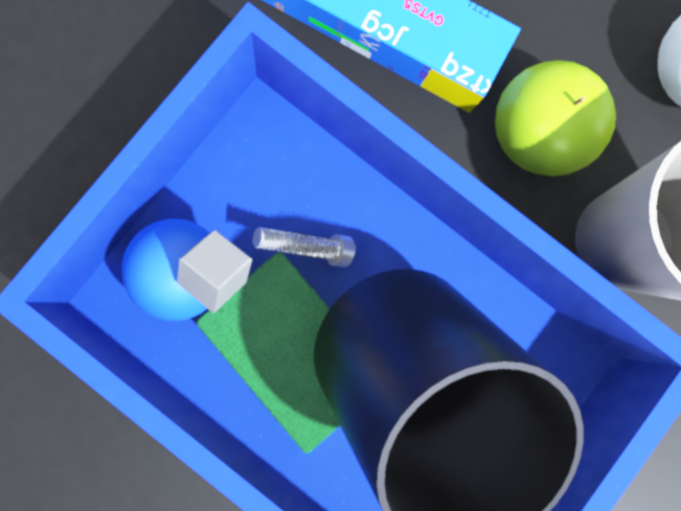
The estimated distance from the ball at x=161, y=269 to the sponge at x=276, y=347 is 7.8 cm.
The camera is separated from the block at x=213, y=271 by 34.3 cm.
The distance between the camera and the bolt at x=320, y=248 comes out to 40.7 cm.
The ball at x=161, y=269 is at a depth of 36.5 cm.
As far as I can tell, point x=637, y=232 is 34.6 cm from the camera.
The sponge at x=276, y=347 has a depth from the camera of 39.3 cm.
